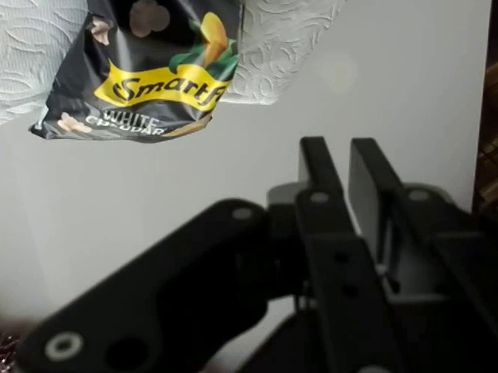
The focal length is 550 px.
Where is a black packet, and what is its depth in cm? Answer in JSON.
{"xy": [148, 67], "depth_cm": 23.4}
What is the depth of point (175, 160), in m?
0.446
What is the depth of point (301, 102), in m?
0.470
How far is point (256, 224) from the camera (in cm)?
11.7
